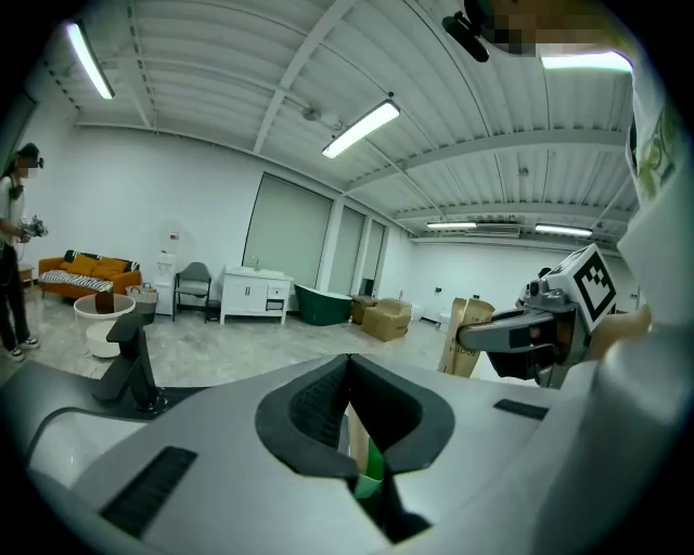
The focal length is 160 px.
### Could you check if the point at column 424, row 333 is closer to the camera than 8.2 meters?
yes

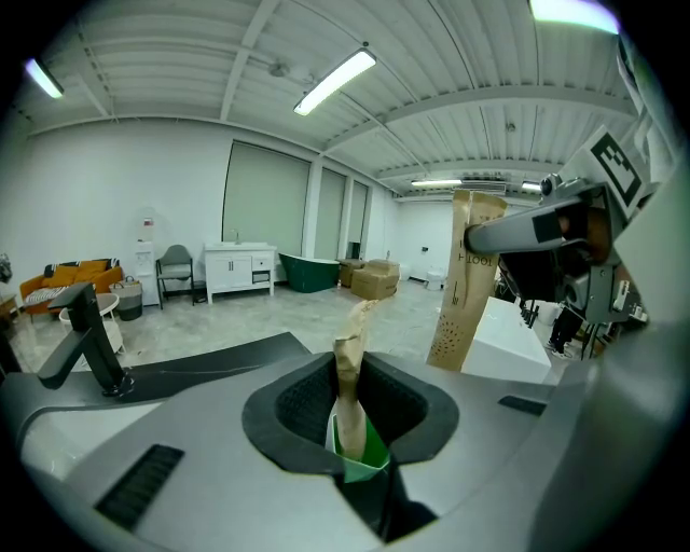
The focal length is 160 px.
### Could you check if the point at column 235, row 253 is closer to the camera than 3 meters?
yes

